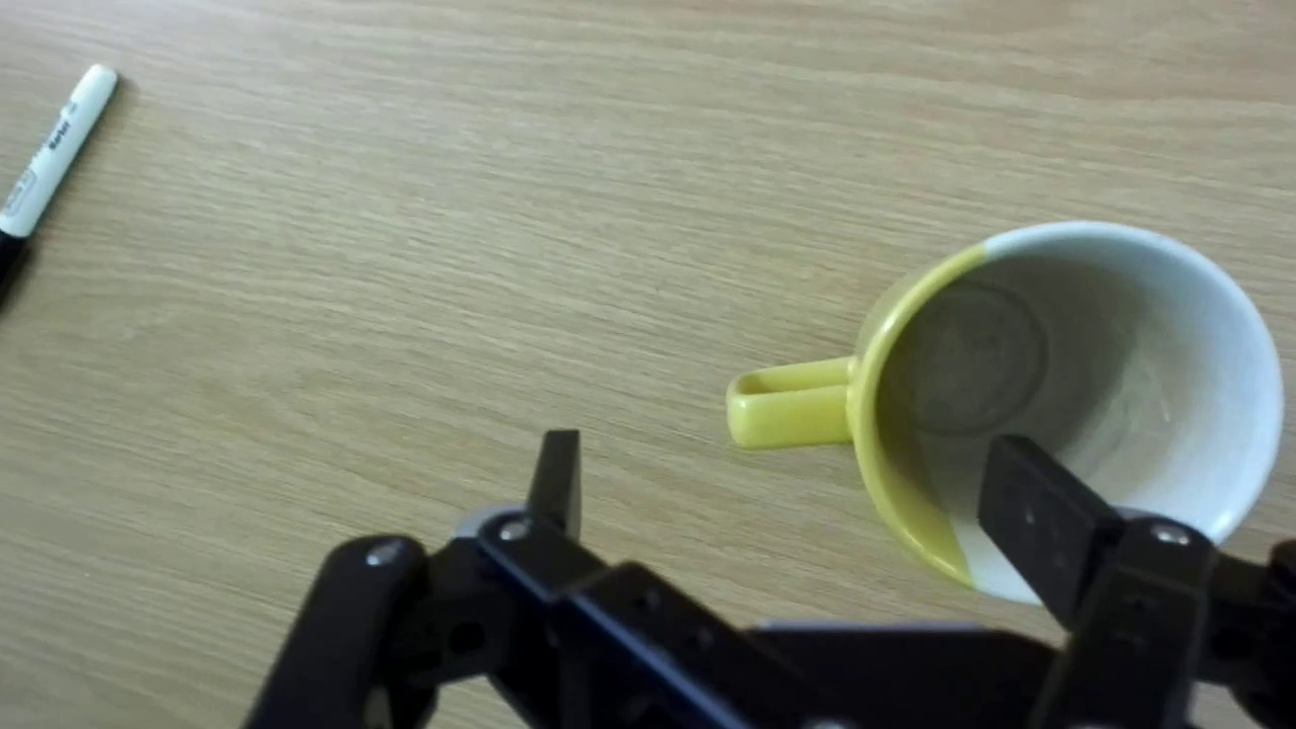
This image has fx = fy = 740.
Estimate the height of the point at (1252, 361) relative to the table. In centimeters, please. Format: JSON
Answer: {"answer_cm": 9.9}
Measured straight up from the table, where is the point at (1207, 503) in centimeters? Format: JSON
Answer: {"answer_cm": 9.4}
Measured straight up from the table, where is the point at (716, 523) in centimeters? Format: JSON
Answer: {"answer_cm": 0.0}
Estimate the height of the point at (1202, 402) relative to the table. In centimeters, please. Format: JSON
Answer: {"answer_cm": 8.0}
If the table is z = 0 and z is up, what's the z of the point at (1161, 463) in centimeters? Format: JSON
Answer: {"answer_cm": 7.2}
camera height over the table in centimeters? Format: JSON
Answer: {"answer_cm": 29.1}
